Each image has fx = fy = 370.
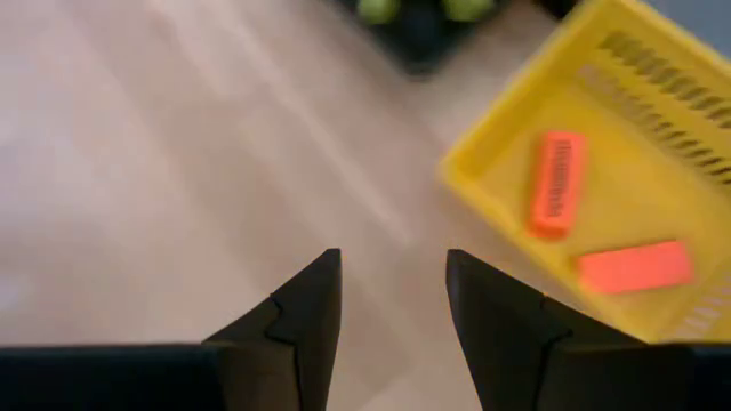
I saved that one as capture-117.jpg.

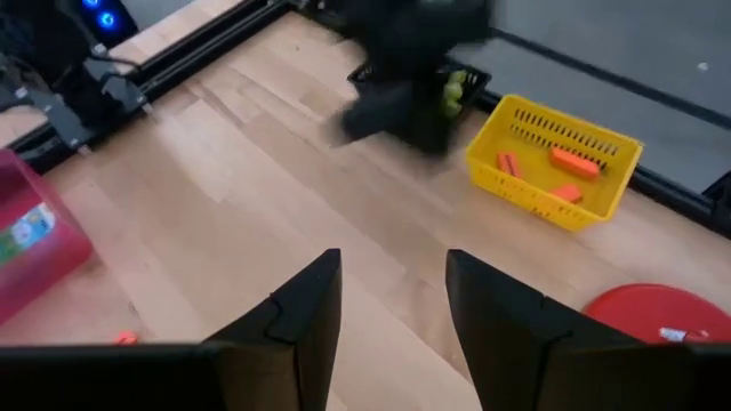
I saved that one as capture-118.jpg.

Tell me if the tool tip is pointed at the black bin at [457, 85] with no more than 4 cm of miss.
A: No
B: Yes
A: No
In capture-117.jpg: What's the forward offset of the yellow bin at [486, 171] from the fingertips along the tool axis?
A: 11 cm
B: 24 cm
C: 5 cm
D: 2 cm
A: 11 cm
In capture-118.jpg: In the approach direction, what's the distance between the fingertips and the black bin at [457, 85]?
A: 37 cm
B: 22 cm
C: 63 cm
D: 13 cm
A: 37 cm
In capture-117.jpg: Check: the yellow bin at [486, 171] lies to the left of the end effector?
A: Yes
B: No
B: No
